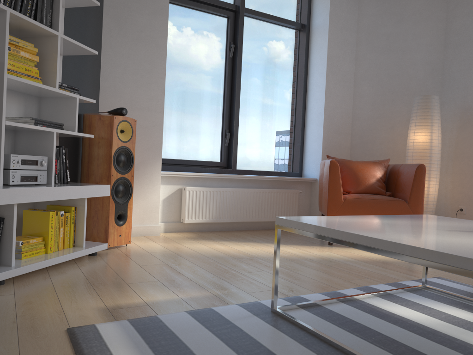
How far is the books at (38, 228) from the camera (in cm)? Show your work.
Edge pixels: (46, 210), (46, 253)
Real span ≈ 26.9 cm
Span in pixels = 253 - 210 = 43 px
Focal length ≈ 410 px
Depth = focal length * real span / span in pixels = 410 * 26.9 / 43 = 256.5 cm
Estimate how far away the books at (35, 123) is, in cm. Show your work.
Edge pixels: (5, 117), (63, 126)
Real span ≈ 36.7 cm
Span in pixels = sqrt((63 - 5)^2 + (126 - 117)^2) = 59 px
Depth = focal length * real span / span in pixels = 410 * 36.7 / 59 = 255.0 cm
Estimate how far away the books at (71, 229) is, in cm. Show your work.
Edge pixels: (63, 205), (63, 248)
Real span ≈ 29.2 cm
Span in pixels = 248 - 205 = 43 px
Depth = focal length * real span / span in pixels = 410 * 29.2 / 43 = 278.4 cm
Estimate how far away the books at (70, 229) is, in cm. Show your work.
Edge pixels: (63, 205), (63, 248)
Real span ≈ 29.0 cm
Span in pixels = 248 - 205 = 43 px
Depth = focal length * real span / span in pixels = 410 * 29.0 / 43 = 276.5 cm
